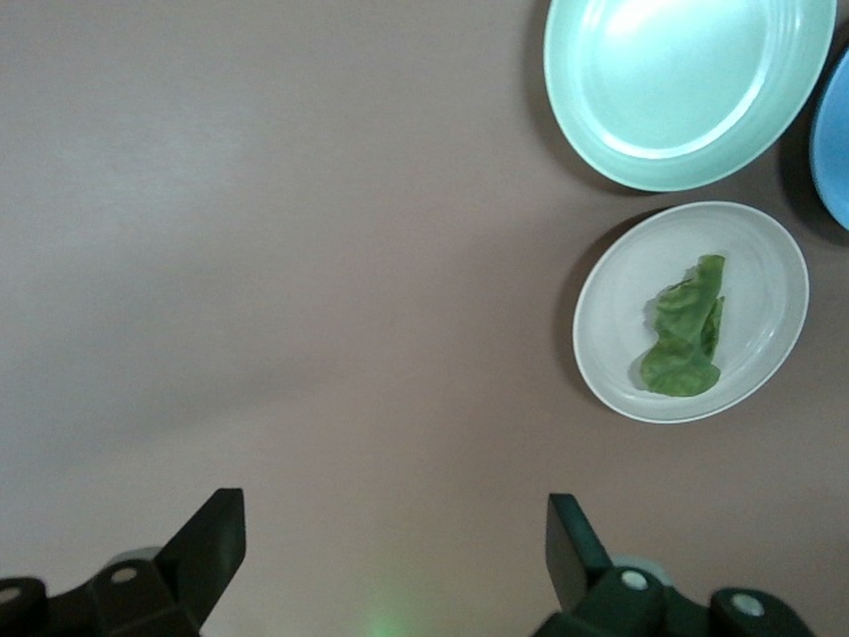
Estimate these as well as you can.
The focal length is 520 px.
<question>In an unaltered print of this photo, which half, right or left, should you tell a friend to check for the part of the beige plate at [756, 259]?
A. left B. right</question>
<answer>B</answer>
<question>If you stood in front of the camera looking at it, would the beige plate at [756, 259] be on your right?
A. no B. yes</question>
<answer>A</answer>
